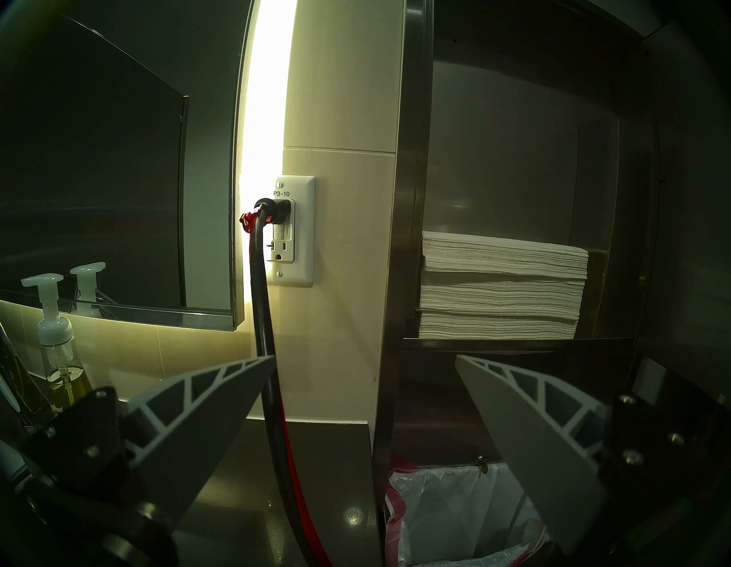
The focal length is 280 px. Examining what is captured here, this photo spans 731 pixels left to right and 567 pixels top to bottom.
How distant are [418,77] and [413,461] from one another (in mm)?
554

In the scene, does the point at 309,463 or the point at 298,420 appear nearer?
the point at 309,463

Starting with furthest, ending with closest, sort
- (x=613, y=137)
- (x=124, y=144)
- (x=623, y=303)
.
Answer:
(x=623, y=303)
(x=613, y=137)
(x=124, y=144)

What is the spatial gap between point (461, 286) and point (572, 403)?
27.0 cm

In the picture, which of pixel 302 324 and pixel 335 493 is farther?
pixel 302 324

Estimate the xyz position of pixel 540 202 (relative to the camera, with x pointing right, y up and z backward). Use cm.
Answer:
(20.9, 9.8, -30.9)

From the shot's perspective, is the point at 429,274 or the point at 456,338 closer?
the point at 429,274

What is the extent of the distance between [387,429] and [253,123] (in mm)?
402

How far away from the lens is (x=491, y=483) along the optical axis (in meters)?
0.474

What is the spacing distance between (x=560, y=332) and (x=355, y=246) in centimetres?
29.8

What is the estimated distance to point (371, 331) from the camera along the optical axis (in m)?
0.335

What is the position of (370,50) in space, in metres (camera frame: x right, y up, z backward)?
(0.007, 0.257, -0.272)

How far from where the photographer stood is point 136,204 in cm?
24.3

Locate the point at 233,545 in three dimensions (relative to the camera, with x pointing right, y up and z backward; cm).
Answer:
(-11.8, -23.3, -19.9)

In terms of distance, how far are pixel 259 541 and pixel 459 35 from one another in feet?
1.817

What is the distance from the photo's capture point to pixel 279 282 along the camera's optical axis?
12.31 inches

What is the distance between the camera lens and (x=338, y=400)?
35.3 centimetres

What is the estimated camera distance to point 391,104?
11.22 inches

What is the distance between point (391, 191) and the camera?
303 mm

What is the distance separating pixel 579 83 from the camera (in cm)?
28.1

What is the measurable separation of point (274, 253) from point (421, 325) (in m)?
0.194

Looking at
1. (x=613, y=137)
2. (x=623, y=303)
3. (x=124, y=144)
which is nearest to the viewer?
(x=124, y=144)

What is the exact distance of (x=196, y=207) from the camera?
0.798ft
